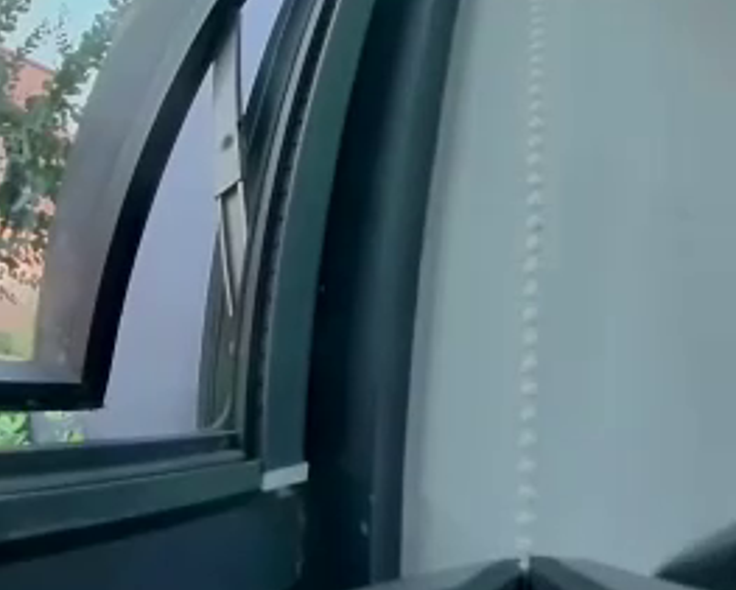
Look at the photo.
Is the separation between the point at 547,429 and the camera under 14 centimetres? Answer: No.
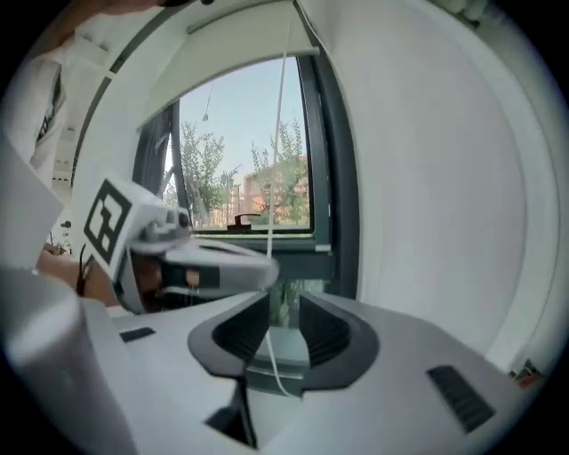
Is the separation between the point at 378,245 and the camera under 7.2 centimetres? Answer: No.
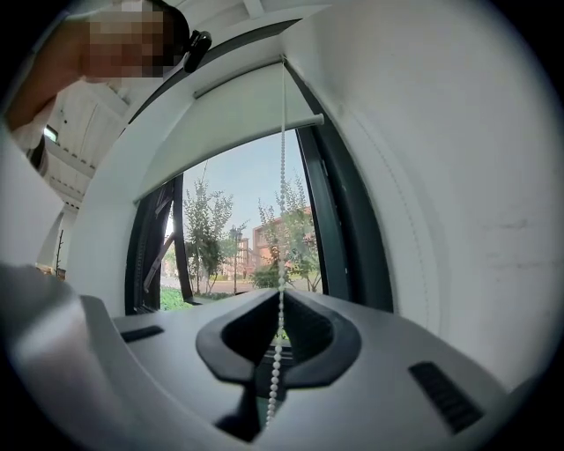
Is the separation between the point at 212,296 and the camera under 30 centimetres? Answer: No.
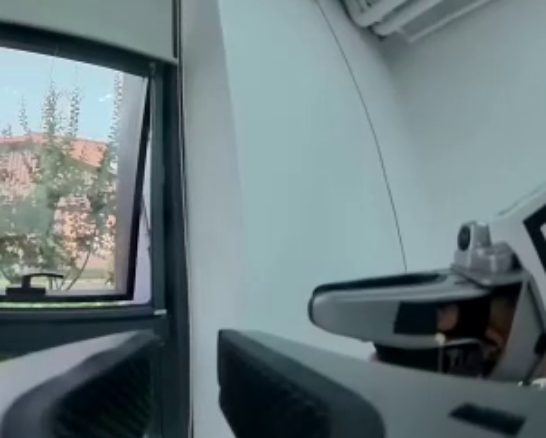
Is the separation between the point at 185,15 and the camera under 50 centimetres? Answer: No.
